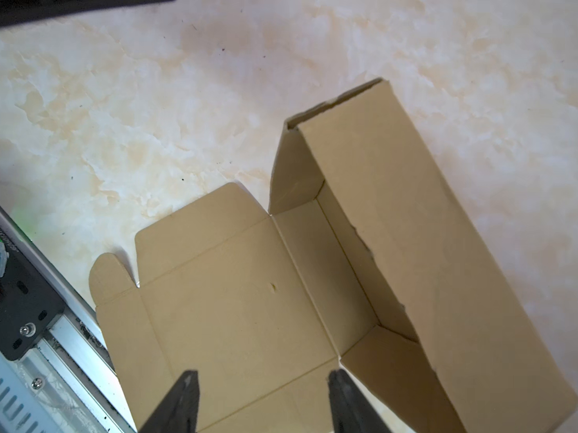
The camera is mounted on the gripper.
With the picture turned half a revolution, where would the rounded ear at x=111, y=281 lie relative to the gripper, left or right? right
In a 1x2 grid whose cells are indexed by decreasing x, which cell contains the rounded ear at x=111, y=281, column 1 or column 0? column 1
